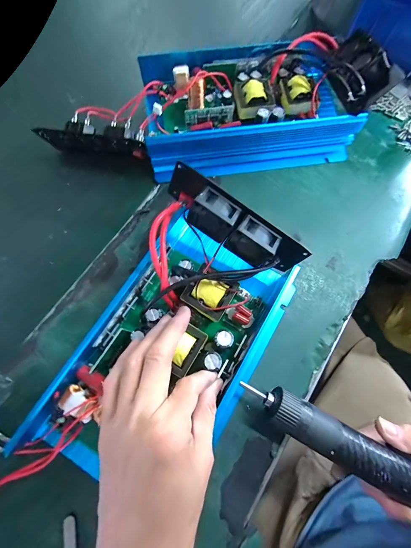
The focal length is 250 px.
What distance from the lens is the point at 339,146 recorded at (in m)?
0.340

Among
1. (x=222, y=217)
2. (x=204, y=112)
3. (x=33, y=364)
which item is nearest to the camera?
(x=222, y=217)

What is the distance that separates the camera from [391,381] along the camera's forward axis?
0.425 metres

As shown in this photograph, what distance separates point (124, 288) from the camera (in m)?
0.249

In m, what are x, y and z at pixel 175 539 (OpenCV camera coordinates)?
(-0.017, 0.152, 0.144)

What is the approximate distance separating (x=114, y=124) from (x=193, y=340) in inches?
11.51

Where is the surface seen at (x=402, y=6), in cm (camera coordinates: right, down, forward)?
(24.3, -33.0, 31.1)

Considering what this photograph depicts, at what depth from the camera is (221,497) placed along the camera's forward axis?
23.8cm

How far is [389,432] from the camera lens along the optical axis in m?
0.233

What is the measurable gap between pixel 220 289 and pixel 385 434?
203mm

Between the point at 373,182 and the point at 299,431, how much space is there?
318mm

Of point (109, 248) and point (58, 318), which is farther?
point (109, 248)

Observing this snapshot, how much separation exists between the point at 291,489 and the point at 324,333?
10.97 inches

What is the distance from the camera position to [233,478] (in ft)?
0.797

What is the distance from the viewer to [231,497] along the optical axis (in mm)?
239

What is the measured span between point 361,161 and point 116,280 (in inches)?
14.22

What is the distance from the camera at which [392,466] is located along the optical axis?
221 millimetres

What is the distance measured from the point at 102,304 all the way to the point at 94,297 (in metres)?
0.013

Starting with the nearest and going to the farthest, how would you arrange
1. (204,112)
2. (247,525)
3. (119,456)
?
(119,456) → (247,525) → (204,112)

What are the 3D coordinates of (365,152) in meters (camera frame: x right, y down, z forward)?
(0.222, -0.169, 0.350)

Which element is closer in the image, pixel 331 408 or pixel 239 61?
pixel 239 61

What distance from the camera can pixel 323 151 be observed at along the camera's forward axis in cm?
34.4

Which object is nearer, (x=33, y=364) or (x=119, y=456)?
(x=119, y=456)
